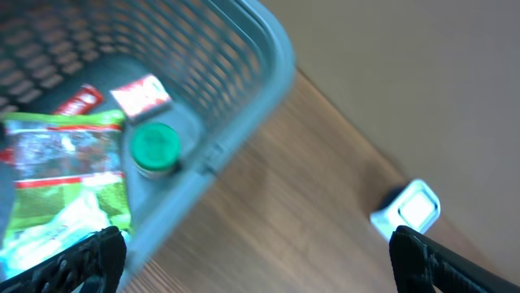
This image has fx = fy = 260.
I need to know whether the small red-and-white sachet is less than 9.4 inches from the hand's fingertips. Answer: No
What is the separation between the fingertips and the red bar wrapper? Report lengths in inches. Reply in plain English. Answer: 16.9 inches away.
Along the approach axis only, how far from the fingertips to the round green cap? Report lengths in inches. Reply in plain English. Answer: It's 9.9 inches.
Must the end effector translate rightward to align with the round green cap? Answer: No
